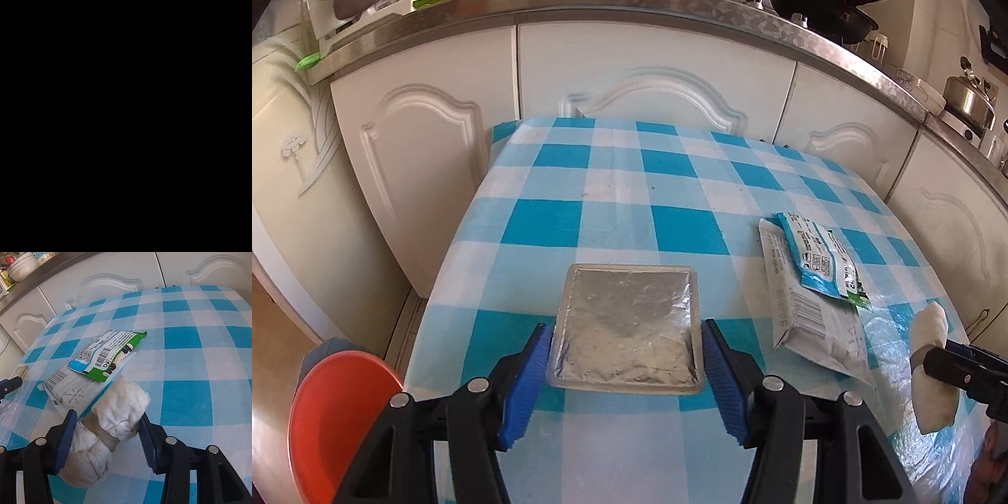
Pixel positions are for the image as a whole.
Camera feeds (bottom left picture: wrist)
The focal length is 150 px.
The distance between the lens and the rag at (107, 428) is 10.2 centimetres.
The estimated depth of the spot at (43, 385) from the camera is 19.4 centimetres.
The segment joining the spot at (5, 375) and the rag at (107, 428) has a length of 90.9 centimetres.
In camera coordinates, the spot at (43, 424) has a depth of 18.0 centimetres.
